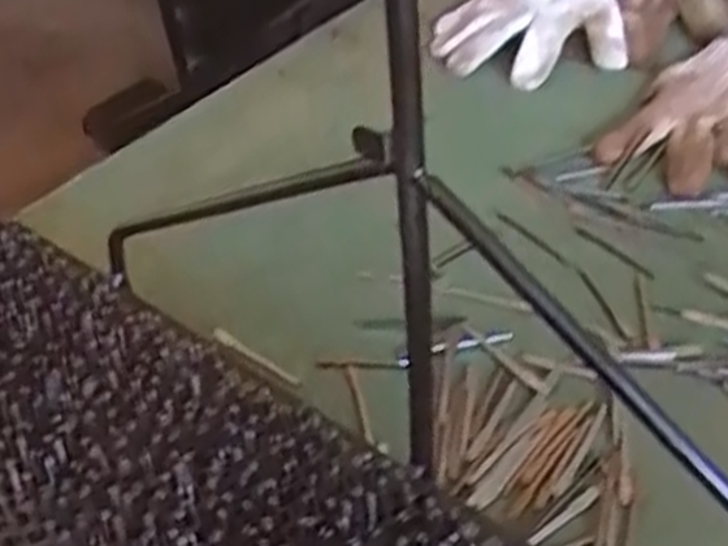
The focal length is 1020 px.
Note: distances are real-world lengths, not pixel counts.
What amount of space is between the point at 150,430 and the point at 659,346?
11.36 inches

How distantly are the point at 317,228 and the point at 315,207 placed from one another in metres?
0.015

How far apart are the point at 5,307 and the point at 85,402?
91mm

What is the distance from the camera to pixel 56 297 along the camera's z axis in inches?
20.22

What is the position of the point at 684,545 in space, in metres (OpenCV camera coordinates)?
(0.148, 0.125, 0.467)

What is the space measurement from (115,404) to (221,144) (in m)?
0.398

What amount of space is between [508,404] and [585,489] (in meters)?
0.066

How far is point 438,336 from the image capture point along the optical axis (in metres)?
0.579

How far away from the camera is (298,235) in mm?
615

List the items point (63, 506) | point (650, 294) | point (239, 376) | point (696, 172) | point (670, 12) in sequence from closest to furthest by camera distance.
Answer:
1. point (63, 506)
2. point (239, 376)
3. point (650, 294)
4. point (696, 172)
5. point (670, 12)

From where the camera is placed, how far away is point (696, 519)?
18.56 inches

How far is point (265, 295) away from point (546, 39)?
323 millimetres

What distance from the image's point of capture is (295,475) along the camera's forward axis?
41.2 cm

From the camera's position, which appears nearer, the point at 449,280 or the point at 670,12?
the point at 449,280

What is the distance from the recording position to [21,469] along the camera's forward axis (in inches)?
16.84

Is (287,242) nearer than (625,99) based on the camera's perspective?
Yes

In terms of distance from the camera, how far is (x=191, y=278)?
603 millimetres

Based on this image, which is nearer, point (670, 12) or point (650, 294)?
point (650, 294)

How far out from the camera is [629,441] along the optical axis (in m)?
0.514

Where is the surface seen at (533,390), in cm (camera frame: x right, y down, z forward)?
(9.2, 6.4, 54.9)

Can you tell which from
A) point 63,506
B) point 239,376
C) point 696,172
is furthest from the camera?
point 696,172

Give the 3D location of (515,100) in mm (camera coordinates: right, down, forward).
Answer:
(116, -132, 781)

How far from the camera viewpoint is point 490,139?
0.772m
